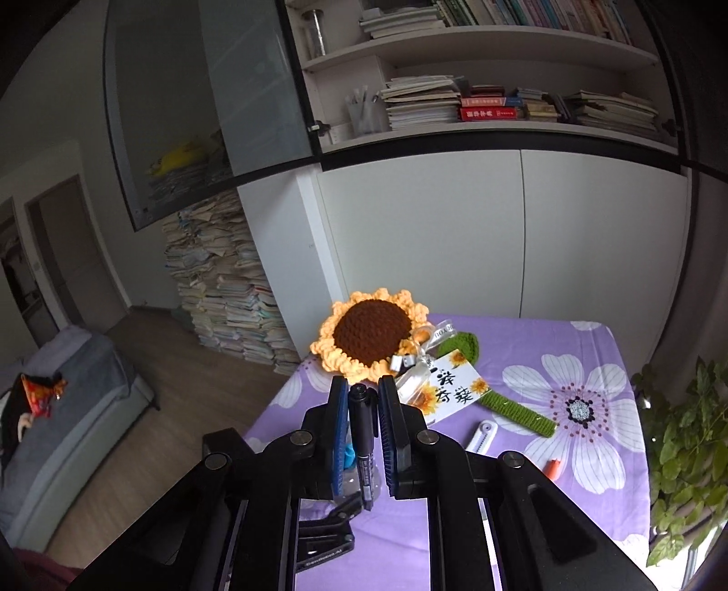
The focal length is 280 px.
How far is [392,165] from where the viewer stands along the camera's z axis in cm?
59.5

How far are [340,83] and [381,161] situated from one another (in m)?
0.281

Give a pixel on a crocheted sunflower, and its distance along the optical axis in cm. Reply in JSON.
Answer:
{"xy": [371, 334], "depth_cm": 42.6}

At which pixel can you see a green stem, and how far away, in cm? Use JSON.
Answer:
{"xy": [519, 412], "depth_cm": 29.8}

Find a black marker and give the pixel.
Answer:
(364, 441)

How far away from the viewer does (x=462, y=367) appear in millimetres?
372

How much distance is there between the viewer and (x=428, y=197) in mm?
610

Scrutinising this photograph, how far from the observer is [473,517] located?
0.145ft

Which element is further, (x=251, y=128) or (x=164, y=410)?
(x=164, y=410)

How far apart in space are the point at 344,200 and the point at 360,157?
0.402 feet

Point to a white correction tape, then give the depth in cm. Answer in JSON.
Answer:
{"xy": [482, 437], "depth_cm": 29.4}

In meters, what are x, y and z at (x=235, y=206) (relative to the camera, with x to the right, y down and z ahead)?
(-0.432, -0.359, 0.847)

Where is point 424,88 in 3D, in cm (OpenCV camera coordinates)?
(14.8, -52.3, 49.4)

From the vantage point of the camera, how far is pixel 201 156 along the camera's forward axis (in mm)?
384

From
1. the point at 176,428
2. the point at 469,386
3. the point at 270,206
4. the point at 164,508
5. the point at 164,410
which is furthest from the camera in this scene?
the point at 164,410

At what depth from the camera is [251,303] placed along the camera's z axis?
1.138m

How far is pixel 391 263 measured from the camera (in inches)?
29.61

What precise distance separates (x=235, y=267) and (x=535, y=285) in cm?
103.1

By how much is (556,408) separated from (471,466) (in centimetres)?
34.3

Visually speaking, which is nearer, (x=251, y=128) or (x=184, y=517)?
(x=184, y=517)

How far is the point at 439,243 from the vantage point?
66.6 cm
